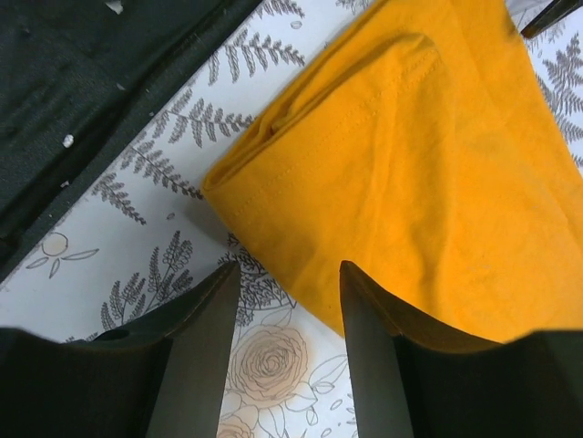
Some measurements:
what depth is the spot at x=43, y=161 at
About 122 mm

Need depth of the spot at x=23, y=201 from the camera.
About 121 mm

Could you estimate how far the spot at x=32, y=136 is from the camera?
About 120 mm

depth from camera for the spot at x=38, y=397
About 38 mm

